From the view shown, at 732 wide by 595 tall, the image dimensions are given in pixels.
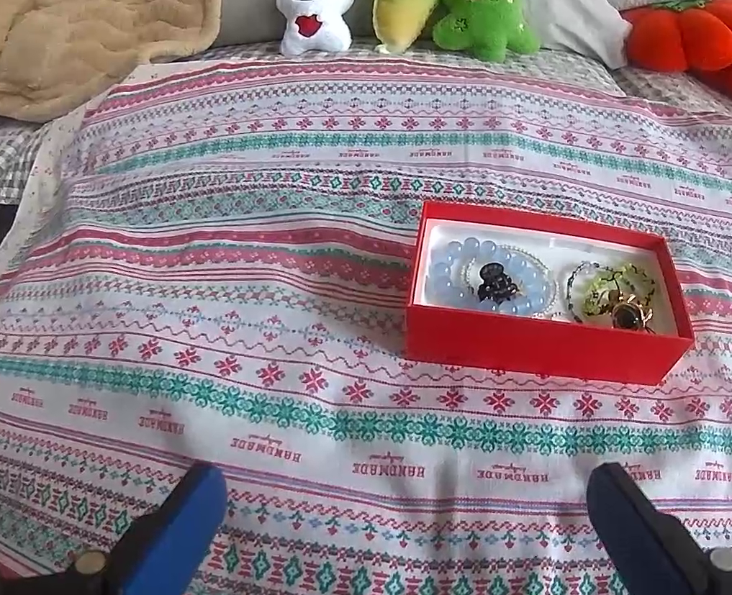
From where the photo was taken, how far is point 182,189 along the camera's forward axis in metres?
0.39

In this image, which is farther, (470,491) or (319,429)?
(319,429)

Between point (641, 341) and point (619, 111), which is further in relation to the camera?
point (619, 111)

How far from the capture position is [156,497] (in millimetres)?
214

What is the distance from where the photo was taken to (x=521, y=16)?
21.58 inches

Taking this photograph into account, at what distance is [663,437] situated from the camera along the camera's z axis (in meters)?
0.22

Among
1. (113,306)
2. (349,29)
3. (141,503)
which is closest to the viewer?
(141,503)

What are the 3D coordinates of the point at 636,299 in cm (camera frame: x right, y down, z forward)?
(17.8, -0.3, 25.5)

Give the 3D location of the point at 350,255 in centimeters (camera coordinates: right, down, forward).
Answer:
(-1.2, -3.1, 32.7)

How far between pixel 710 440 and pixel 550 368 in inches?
4.78

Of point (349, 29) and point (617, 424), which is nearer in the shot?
point (617, 424)

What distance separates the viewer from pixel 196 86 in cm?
49.8

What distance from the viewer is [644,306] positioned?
24.6 centimetres

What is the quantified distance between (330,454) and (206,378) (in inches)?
3.47

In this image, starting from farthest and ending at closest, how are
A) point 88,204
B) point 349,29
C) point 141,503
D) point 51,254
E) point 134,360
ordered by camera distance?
1. point 349,29
2. point 88,204
3. point 51,254
4. point 134,360
5. point 141,503

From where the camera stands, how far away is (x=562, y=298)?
0.26 meters

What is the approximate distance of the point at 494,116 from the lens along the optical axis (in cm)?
42.3

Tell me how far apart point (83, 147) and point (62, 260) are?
0.896ft

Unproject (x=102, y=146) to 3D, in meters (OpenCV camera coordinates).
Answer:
(-0.360, -0.213, 0.504)

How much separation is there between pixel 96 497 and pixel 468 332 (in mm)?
246

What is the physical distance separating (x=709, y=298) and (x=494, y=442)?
0.737 ft

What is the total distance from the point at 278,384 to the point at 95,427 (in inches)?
5.26

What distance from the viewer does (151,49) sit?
0.55 metres
